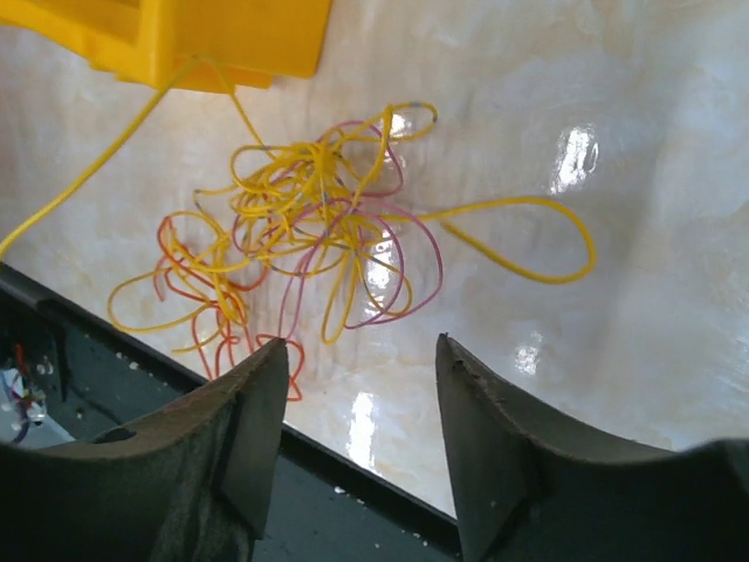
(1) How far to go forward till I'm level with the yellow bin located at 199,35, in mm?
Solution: In the pointing direction, the distance still to close between the jaws and the yellow bin located at 199,35 is 63 mm.
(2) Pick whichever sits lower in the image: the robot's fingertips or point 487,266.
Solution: In the image, the robot's fingertips appear lower than point 487,266.
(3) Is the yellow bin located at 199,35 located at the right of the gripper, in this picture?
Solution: No
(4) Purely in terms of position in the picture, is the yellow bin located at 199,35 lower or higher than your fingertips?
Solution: In the picture, the yellow bin located at 199,35 appears higher than the fingertips.
